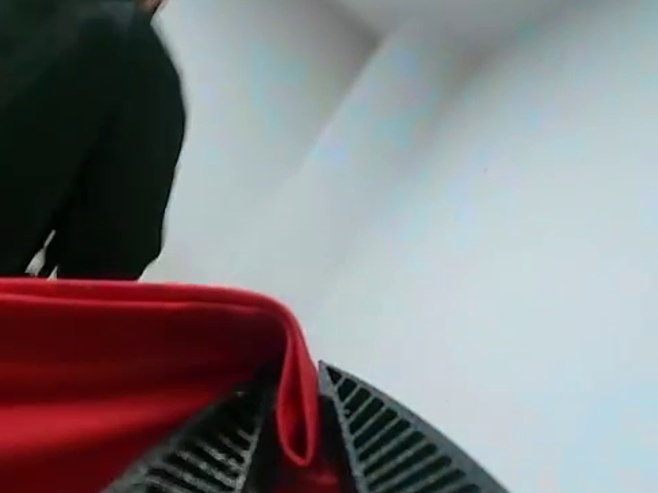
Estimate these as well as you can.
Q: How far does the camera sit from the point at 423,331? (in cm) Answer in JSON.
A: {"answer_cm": 100.6}
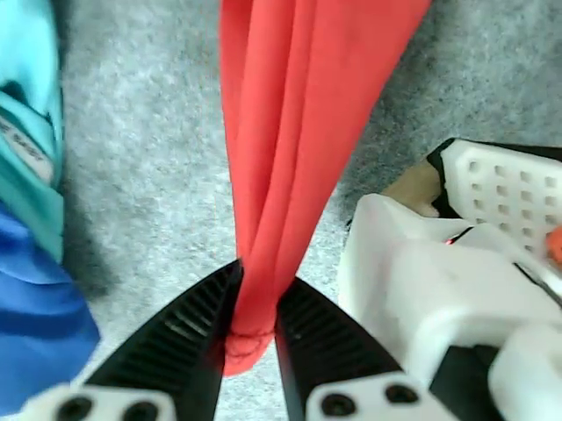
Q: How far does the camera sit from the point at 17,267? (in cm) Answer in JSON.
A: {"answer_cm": 14.8}
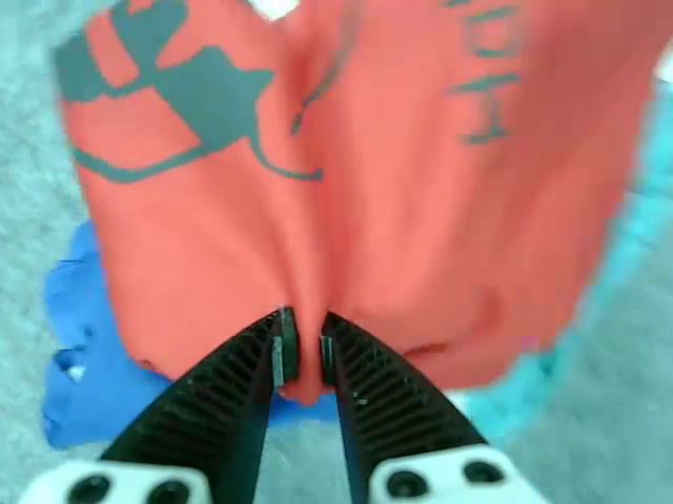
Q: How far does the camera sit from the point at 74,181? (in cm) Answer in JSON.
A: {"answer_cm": 19.9}
